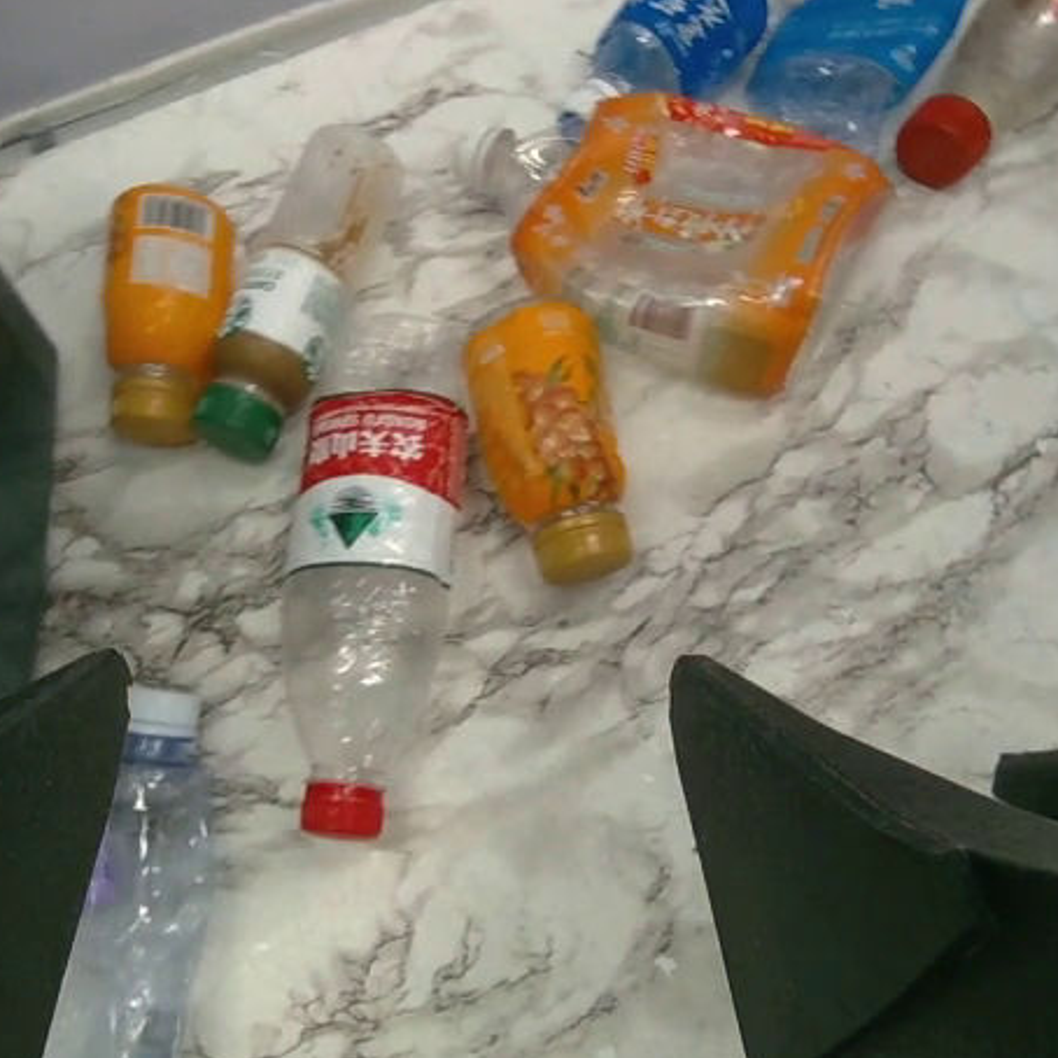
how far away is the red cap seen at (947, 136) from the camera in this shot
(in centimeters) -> 42.5 cm
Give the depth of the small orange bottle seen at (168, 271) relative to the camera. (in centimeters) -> 42.3 cm
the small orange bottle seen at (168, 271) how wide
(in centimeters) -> 5.2 cm
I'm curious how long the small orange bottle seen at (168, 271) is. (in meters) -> 0.123 m
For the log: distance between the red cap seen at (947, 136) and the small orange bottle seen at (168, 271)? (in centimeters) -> 37.1 cm
